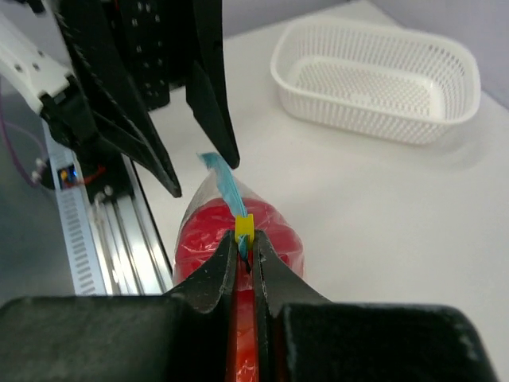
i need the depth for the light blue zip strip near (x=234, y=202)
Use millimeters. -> Around 163 mm
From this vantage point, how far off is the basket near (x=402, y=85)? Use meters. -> Around 0.643 m
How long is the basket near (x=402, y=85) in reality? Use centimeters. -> Around 35.1 cm
